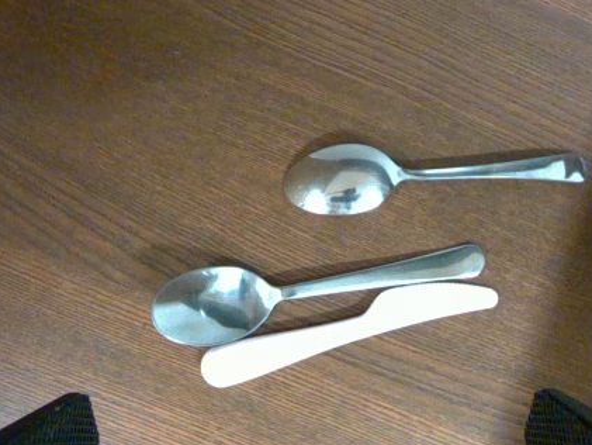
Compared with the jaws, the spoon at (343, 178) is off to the right.
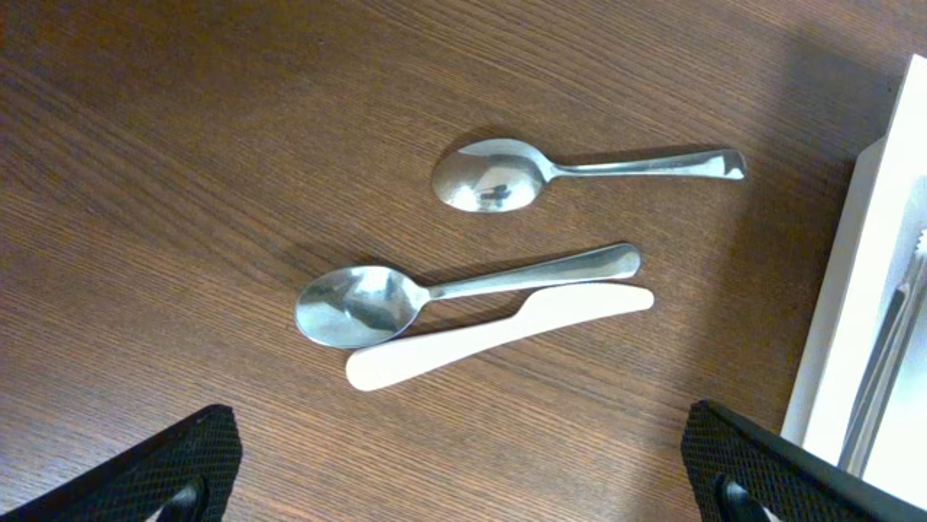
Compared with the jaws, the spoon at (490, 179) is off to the right.
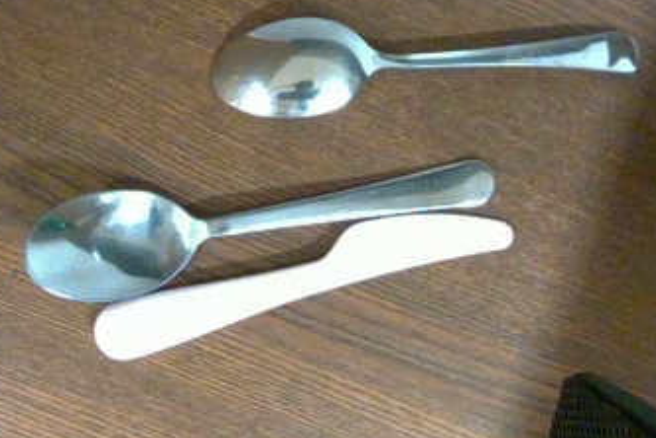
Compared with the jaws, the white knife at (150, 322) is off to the left.
